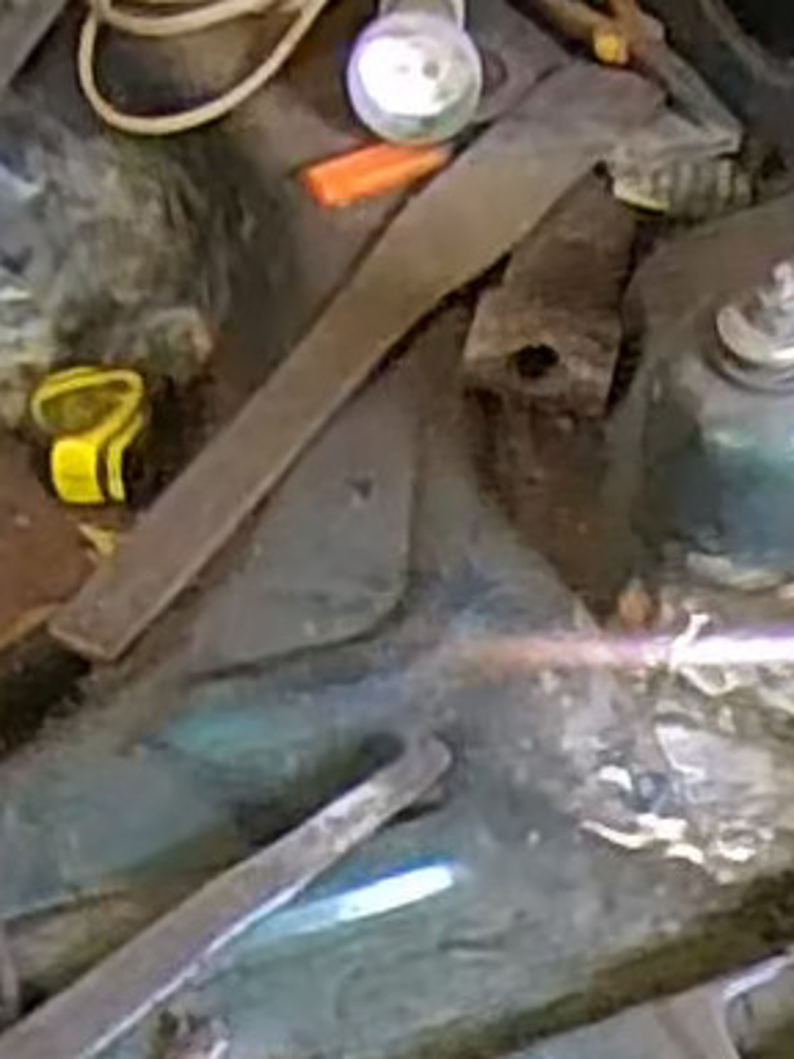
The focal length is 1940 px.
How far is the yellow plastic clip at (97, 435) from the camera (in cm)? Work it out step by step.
Edge pixels: (89, 364), (89, 507)
Real size: about 6.9 cm
Apparent size = 507 - 364 = 143 px
Distance = focal length * real size / apparent size = 1940 * 6.9 / 143 = 93.6 cm
